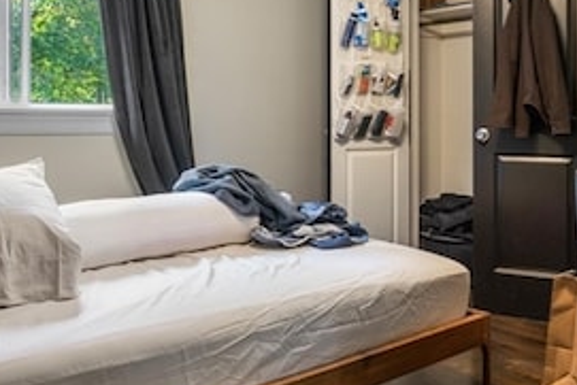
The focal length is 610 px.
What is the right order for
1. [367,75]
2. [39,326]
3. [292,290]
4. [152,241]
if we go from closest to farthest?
[39,326] < [292,290] < [152,241] < [367,75]

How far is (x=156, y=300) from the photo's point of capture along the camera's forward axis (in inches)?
69.2

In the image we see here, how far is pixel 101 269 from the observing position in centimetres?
212

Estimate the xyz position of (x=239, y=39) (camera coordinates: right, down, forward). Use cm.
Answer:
(-28, -89, 347)

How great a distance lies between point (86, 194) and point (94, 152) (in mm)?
213

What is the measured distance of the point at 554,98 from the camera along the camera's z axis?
307 centimetres

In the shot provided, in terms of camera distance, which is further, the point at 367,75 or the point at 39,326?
the point at 367,75

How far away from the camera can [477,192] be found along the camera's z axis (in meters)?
3.46

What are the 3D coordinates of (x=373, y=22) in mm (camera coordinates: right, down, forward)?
(529, -1064, 3720)

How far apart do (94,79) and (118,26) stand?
1.02 feet

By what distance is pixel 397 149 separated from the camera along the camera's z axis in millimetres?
3930

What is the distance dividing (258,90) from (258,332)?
208 centimetres

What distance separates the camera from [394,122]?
3.87 m

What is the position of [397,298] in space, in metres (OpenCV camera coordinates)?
(0.37, 0.35, 2.08)

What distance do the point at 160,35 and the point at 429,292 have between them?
1.82 m

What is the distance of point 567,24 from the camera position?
3060mm

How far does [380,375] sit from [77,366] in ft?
3.28

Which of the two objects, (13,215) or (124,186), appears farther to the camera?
(124,186)

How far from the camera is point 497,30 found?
3.25 metres

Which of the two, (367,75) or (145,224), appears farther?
(367,75)

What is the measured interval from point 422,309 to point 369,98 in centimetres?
188

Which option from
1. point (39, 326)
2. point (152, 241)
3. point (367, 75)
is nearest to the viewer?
point (39, 326)

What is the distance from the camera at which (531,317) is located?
10.8 ft
